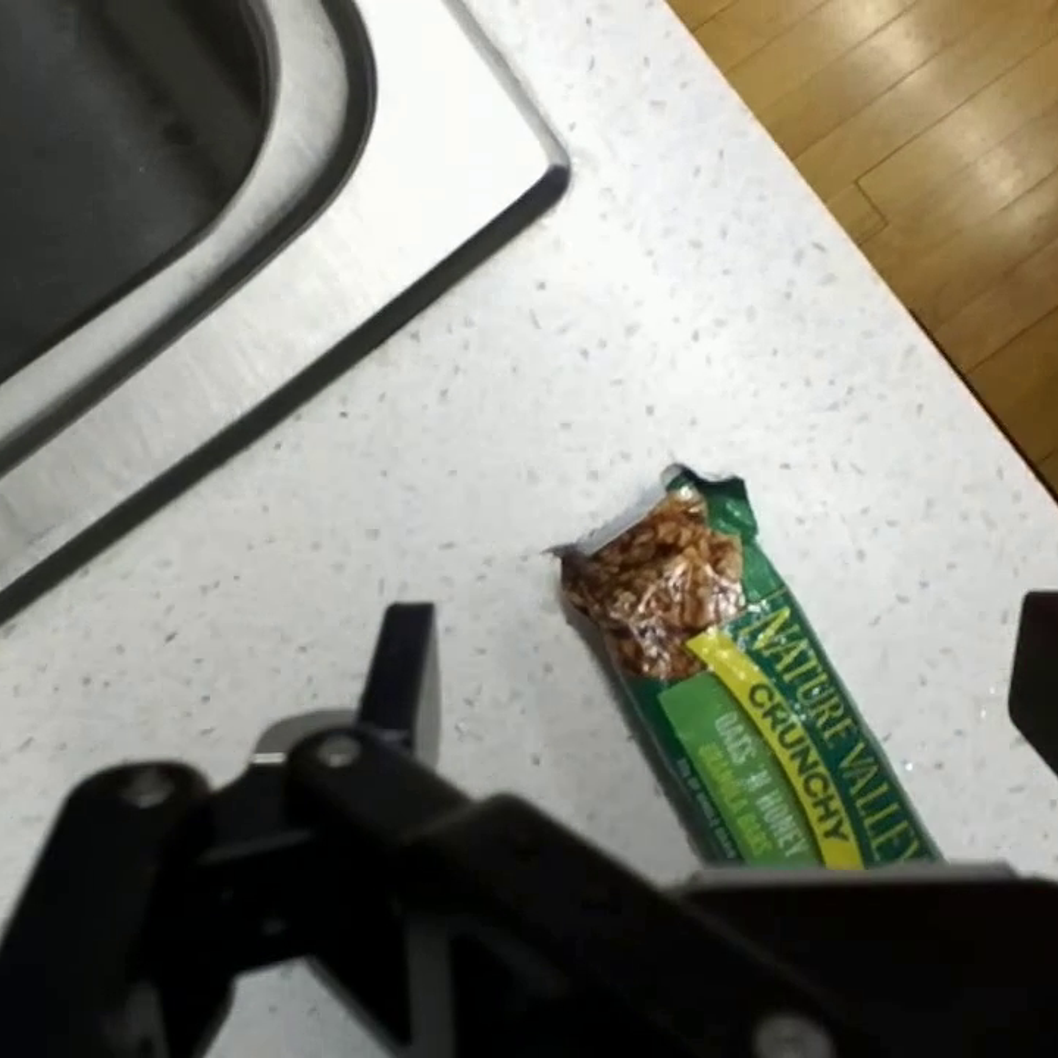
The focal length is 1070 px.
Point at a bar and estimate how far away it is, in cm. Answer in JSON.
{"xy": [670, 589], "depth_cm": 23.0}
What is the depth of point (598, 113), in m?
0.263
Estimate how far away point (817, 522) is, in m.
0.252
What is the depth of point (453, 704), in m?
0.251
